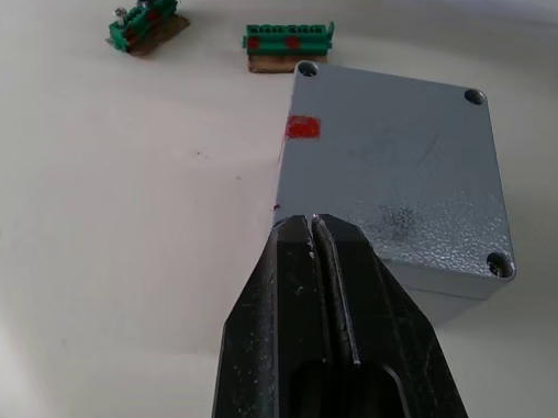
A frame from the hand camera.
Operator: How far off is the spot at pixel [435, 339] from whoever took this picture? In millimetres, please. No need to be exact. Just the number.
Robot: 64
Operator: How far off is the spot at pixel [231, 324] from whoever took this picture? In millimetres, please. No need to be exact. Just the number.
Robot: 67
Operator: How far off is the spot at pixel [469, 179] from whoever took this picture? In millimetres, please. No need to be exact. Just the number.
Robot: 143
Operator: How far off is the spot at pixel [430, 193] from whoever took this picture? In millimetres, please. No need to be exact. Just the number.
Robot: 138
Operator: How far off is the spot at pixel [17, 207] from whoever took this picture? In millimetres, please. No need to be exact. Just the number.
Robot: 184
